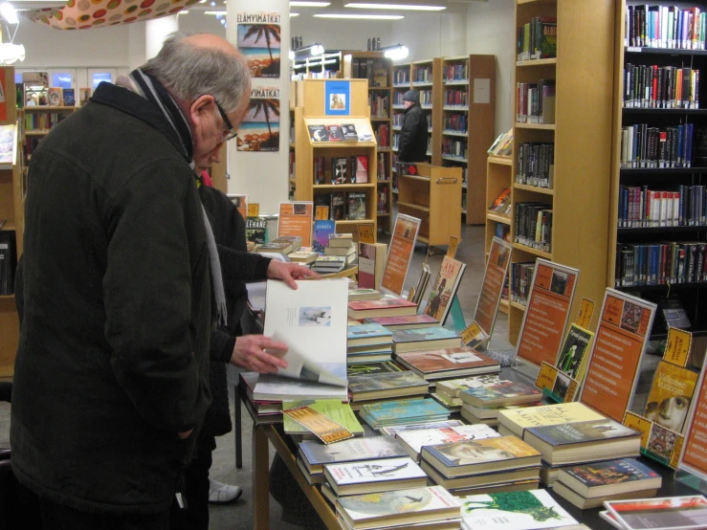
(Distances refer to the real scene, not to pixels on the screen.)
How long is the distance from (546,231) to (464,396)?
316cm

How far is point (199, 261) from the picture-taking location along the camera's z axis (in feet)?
4.71

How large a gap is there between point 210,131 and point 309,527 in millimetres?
1549

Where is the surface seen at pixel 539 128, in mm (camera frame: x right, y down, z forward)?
(1188, -873, 5059)

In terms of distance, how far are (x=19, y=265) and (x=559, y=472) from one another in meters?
1.27

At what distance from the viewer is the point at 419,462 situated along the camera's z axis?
1729 mm

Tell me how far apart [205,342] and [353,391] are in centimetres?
70

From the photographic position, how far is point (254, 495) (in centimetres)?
238

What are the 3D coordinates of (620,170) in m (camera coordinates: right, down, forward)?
(1.67, -0.59, 4.93)

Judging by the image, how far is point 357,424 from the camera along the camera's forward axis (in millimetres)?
1902

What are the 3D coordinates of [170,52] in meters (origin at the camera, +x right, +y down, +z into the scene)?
(-0.34, -0.40, 1.48)

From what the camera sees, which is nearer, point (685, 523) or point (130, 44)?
point (685, 523)

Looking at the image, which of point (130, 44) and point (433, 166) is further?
point (130, 44)

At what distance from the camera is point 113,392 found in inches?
55.0

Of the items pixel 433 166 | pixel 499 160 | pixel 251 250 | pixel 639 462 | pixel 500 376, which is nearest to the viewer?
pixel 639 462

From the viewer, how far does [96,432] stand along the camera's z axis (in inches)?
55.1

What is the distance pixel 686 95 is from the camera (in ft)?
16.8

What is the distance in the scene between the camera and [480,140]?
38.9ft

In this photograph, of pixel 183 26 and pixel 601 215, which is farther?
pixel 183 26

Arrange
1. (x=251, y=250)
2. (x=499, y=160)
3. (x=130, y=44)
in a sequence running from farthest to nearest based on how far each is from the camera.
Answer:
(x=130, y=44) → (x=499, y=160) → (x=251, y=250)

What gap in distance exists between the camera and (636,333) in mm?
1920

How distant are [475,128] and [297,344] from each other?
10.2m

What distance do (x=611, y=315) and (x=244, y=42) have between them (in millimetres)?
4327
